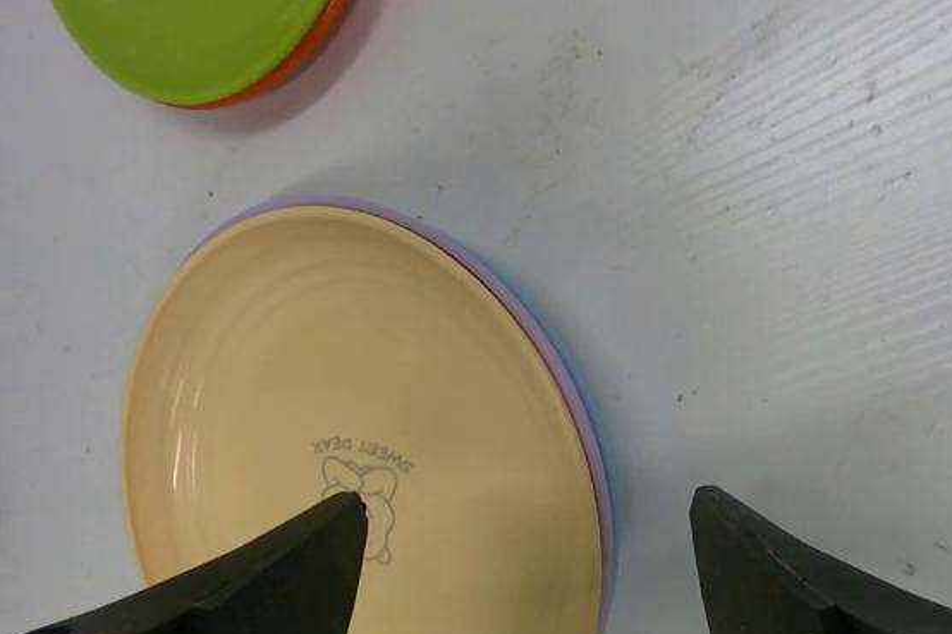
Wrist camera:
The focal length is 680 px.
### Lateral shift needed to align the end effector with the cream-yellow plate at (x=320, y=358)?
My estimate is 2.9 in left.

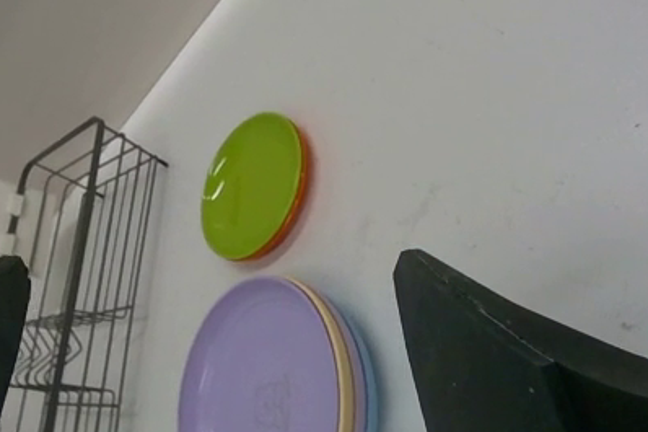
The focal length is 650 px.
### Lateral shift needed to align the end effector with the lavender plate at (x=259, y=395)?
My estimate is 1.1 in right.

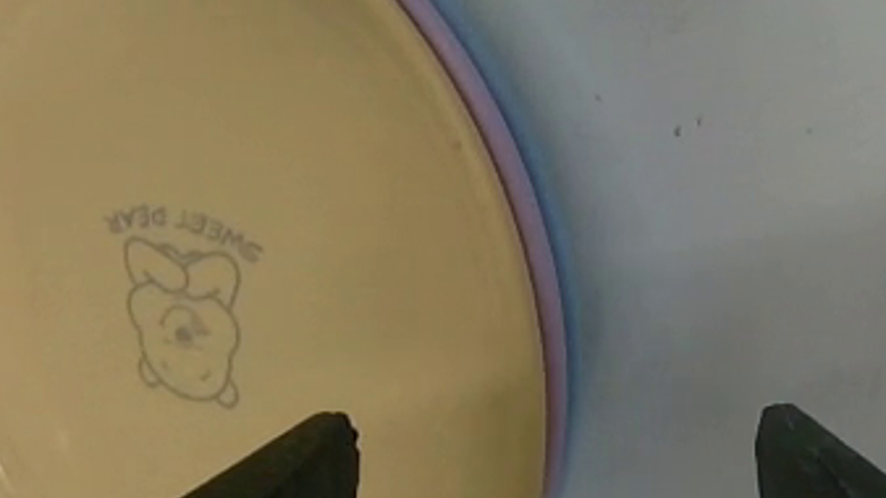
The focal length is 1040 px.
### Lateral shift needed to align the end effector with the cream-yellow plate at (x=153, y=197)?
My estimate is 3.5 in left.

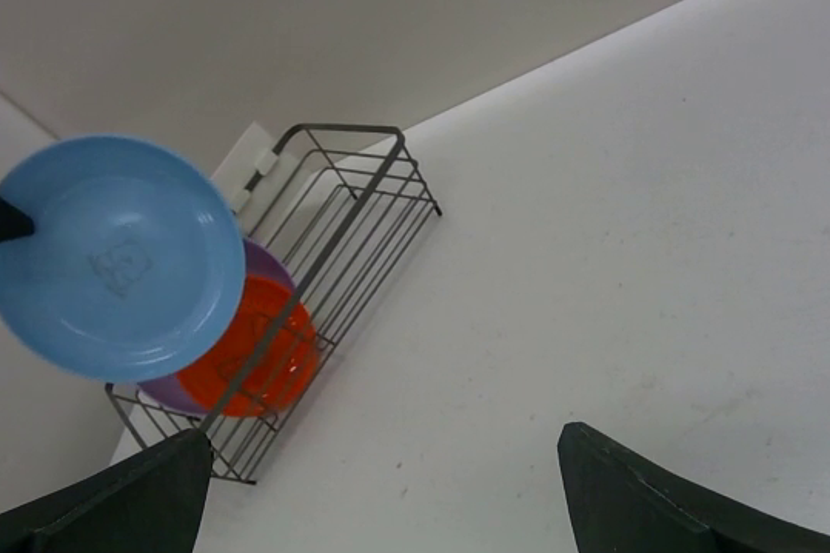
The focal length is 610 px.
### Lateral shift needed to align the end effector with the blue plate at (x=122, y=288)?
My estimate is 9.2 in left.

